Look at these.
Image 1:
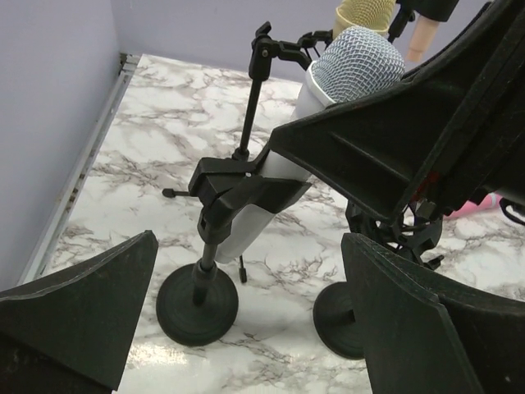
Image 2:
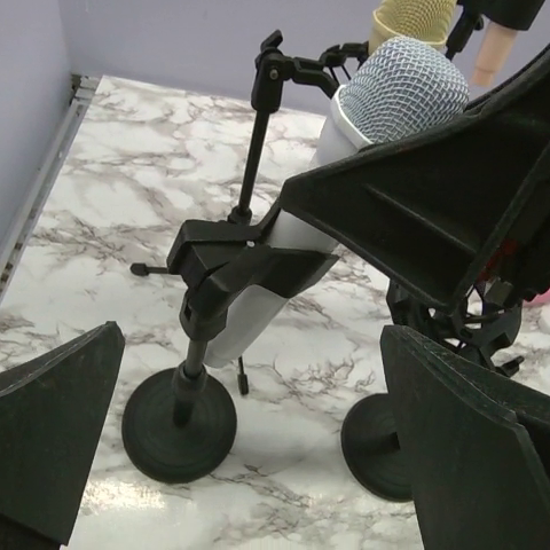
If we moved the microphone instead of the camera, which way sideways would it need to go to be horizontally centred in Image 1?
left
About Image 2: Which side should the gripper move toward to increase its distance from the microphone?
left
